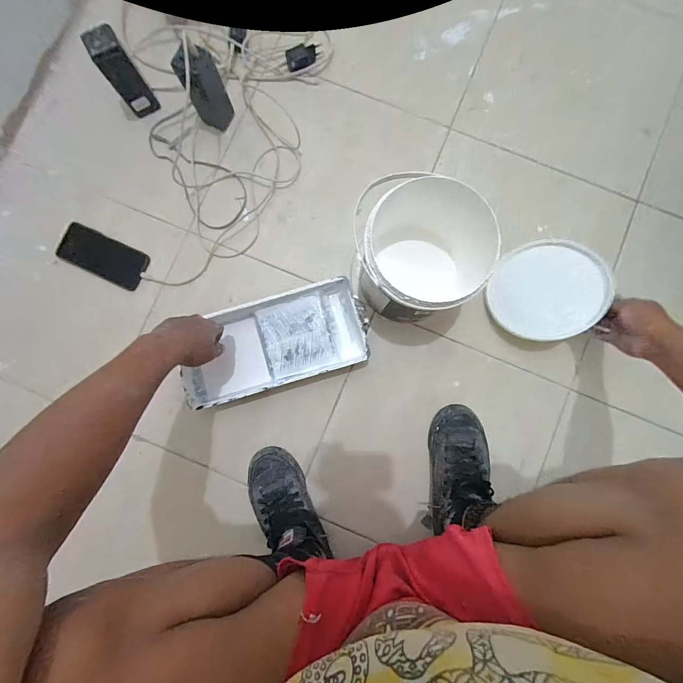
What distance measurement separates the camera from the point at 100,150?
2.187 ft

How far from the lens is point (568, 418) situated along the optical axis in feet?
2.015

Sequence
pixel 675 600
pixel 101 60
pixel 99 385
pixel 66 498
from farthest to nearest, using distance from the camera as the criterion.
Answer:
1. pixel 101 60
2. pixel 99 385
3. pixel 66 498
4. pixel 675 600

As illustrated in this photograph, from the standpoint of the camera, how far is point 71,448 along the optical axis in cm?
25.7

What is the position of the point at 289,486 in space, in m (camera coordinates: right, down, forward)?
(-0.090, 0.248, 0.547)

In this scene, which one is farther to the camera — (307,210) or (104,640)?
(307,210)

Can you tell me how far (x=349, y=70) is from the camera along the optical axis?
65.7 centimetres

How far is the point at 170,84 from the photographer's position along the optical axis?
0.677 m

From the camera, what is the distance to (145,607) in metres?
0.223

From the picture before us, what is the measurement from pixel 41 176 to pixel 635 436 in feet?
4.052

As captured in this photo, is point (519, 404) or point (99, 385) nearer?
point (99, 385)

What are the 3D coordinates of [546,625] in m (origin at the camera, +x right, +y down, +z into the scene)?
(0.146, 0.201, 0.226)

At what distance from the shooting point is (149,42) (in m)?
0.635

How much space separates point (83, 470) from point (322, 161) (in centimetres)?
62.0

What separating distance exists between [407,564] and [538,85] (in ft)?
3.090

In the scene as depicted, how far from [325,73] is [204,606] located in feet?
2.841

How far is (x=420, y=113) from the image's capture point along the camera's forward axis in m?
0.640

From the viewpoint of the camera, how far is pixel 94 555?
1.628ft

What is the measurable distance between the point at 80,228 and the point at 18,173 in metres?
0.135

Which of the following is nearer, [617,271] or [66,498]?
[66,498]

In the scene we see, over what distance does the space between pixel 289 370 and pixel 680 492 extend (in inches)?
19.19

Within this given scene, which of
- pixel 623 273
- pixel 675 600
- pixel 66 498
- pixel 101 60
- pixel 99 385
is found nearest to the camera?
pixel 675 600

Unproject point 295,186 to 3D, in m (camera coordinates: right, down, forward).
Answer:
(-0.091, -0.308, 0.632)
